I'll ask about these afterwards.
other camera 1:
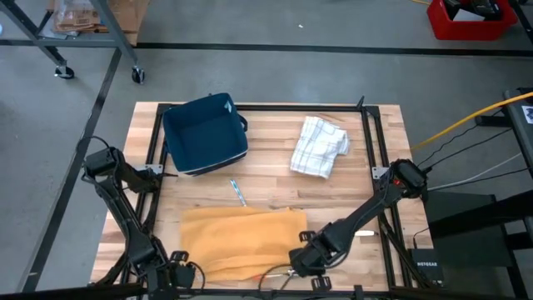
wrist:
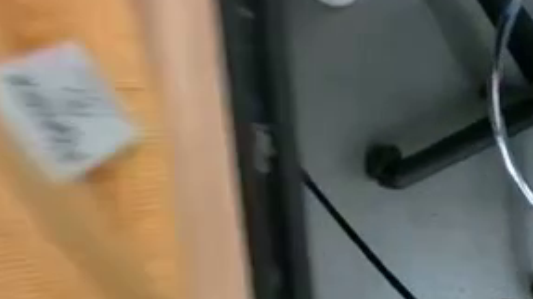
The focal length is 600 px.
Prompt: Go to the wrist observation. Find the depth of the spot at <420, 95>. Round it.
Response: Approx. 96 centimeters

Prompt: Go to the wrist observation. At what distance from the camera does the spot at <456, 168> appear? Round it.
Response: Approx. 98 centimeters

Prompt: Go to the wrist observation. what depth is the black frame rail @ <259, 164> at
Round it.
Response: Approx. 18 centimeters

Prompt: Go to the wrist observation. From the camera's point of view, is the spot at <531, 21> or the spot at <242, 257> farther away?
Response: The spot at <531, 21>

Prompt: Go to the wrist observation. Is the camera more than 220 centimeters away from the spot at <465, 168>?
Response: No

